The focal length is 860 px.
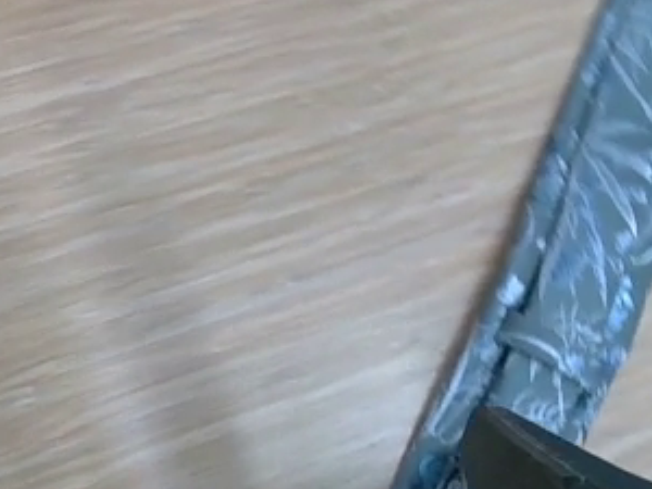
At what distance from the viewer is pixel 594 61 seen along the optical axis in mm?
382

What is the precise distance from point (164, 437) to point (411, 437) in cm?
9.6

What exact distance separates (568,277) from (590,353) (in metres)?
0.03

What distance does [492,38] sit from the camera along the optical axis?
1.236 ft

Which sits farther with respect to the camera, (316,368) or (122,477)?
(316,368)

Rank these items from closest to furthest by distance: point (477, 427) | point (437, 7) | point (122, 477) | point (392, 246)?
1. point (477, 427)
2. point (122, 477)
3. point (392, 246)
4. point (437, 7)

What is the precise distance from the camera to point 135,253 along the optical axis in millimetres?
314

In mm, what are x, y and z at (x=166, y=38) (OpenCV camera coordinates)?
(-62, -80, 335)

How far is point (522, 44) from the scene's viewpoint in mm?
380

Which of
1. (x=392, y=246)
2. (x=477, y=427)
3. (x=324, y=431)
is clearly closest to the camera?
(x=477, y=427)

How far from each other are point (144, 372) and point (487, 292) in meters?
0.14

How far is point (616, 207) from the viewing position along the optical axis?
36.0 centimetres

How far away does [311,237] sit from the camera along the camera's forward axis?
0.34m

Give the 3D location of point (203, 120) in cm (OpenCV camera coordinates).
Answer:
(-4.8, -4.7, 33.2)

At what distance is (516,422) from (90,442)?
20.2 cm

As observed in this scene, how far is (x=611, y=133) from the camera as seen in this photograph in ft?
1.21

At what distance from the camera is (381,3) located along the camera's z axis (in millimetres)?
365

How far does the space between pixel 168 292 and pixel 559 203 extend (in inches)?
6.33

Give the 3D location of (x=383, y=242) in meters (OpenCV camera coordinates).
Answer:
(0.022, 0.000, 0.344)

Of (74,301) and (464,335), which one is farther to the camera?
(464,335)

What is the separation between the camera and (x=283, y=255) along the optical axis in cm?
33.1

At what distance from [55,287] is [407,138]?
15.2cm
